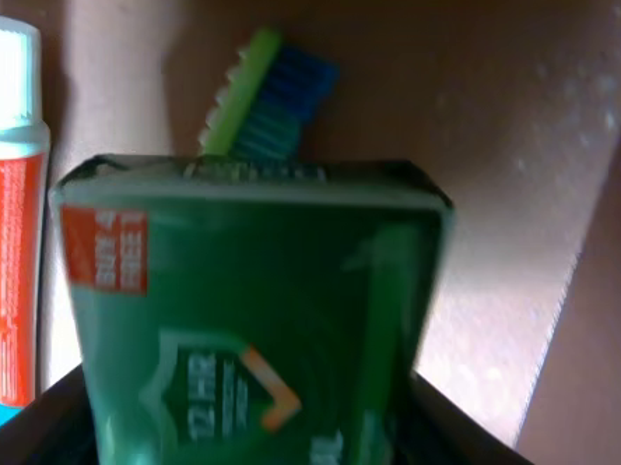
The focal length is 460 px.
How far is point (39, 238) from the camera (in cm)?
10.5
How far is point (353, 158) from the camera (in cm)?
10.1
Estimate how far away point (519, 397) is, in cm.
12.5
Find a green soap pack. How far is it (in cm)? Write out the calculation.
Pixel: (252, 267)
Endpoints: (74, 310), (425, 310)
Apparent span = 425 - 74 = 351 px
Physical span ≈ 4.8 cm
Distance from the camera = focal length * physical span / apparent span = 460 * 4.8 / 351 = 6.3 cm
